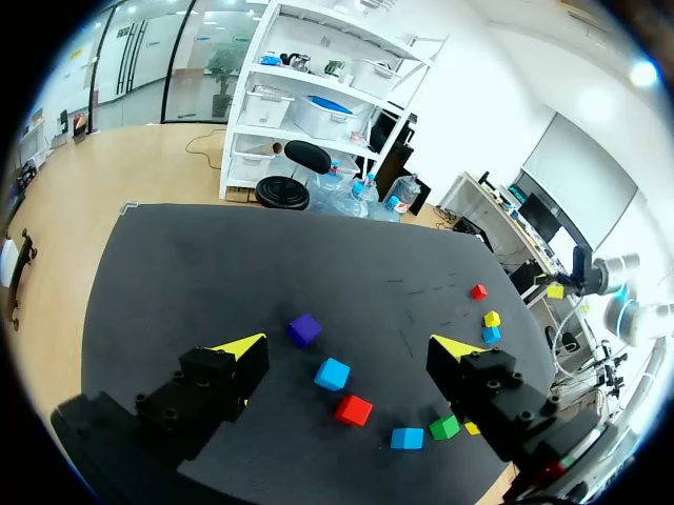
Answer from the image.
Question: What's the depth to the surface at (448, 99)? No need to be exact.
Answer: about 1707 millimeters

Question: Now find how far the surface at (157, 253) is from the surface at (324, 399). No need to be exact.
Answer: about 319 millimeters

Question: What's the length of the vector from the surface at (258, 310) to the surface at (354, 326)? No need to be exact.
Answer: about 141 millimeters

Question: What's the distance from my viewpoint to the surface at (407, 257)? No need to be exact.
Answer: about 501 millimeters

Question: farther from camera: the surface at (413, 176) than the surface at (157, 253)? Answer yes or no.
Answer: yes

